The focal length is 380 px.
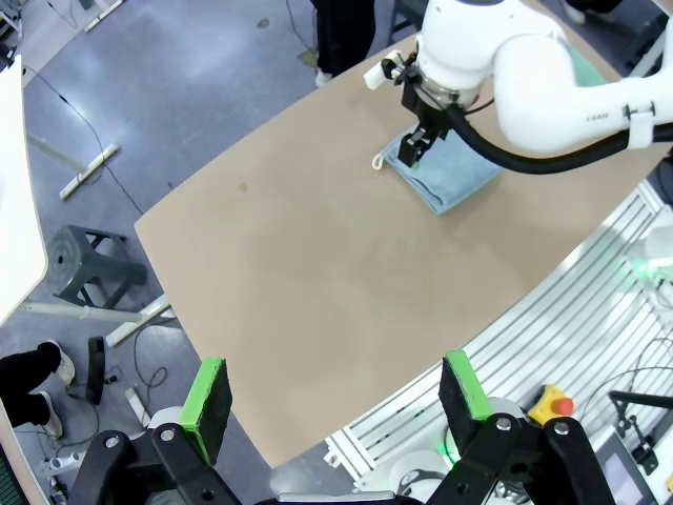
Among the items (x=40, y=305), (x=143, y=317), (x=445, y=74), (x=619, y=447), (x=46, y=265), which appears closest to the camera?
(x=445, y=74)

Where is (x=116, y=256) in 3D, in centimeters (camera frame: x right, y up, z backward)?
(-112.9, 2.1, -175.3)

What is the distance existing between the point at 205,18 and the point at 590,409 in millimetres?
2762

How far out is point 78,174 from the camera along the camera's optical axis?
6.272ft

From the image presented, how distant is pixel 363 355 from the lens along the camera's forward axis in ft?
2.174

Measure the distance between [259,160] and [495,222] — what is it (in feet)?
1.606

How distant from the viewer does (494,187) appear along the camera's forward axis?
0.691m

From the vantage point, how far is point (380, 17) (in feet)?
6.063

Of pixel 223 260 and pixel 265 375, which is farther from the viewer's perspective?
pixel 223 260

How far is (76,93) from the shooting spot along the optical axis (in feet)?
6.922

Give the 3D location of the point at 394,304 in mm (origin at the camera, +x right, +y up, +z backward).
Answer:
(107, -79, -673)

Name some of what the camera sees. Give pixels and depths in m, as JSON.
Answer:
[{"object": "red emergency button", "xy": [559, 405], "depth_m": 0.634}, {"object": "blue-grey towel", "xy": [441, 168], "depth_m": 0.711}]

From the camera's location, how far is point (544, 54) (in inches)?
11.77

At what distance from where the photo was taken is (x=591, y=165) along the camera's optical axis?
0.671m

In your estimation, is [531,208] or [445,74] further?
[531,208]

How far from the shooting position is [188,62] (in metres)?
1.978

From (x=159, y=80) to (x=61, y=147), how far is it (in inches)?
32.81

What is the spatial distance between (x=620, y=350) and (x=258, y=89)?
76.10 inches
